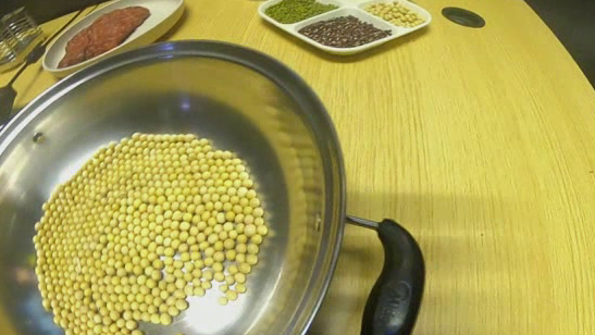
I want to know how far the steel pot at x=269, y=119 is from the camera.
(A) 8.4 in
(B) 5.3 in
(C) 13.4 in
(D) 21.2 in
A
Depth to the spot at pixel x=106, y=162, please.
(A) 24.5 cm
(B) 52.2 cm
A
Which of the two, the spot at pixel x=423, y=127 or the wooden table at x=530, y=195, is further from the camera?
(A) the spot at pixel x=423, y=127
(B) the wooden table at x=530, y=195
A
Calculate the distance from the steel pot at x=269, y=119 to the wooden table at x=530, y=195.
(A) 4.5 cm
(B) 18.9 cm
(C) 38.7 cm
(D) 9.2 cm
B
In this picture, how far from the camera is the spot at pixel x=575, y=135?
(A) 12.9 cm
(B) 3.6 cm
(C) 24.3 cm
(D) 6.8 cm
C
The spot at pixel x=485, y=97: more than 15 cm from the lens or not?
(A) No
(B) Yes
B
